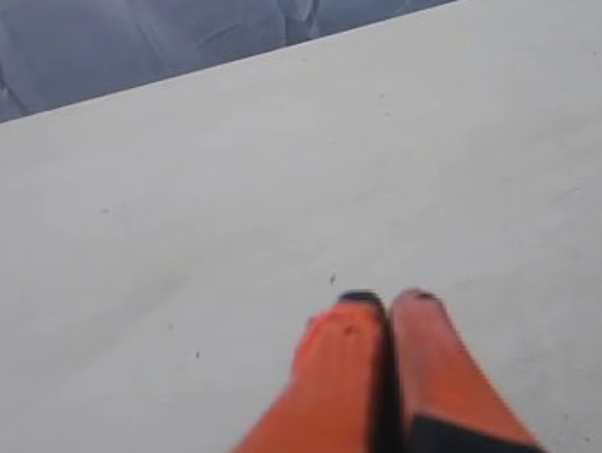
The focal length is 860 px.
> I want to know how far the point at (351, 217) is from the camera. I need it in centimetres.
55.4
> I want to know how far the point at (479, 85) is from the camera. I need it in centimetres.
61.9
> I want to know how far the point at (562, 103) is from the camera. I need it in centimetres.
59.1
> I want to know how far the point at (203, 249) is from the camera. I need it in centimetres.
56.0
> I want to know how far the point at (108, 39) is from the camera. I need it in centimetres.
80.9
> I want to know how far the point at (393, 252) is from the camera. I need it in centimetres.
53.0
